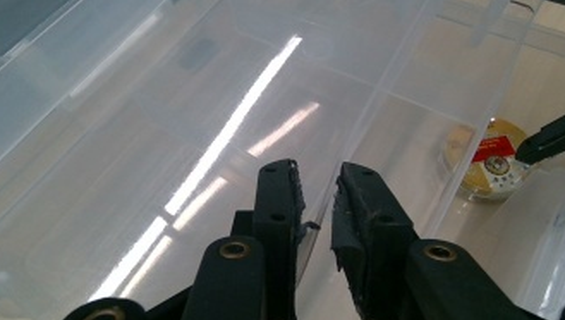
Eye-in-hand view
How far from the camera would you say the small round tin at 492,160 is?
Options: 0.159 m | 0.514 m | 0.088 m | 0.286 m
0.286 m
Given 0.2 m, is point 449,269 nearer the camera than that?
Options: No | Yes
Yes
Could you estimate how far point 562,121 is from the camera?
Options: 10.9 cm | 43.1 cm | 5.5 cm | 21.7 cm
21.7 cm
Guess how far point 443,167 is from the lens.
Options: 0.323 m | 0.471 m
0.323 m
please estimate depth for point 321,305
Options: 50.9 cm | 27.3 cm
27.3 cm
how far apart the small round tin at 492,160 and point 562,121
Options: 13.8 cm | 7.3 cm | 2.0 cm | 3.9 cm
7.3 cm
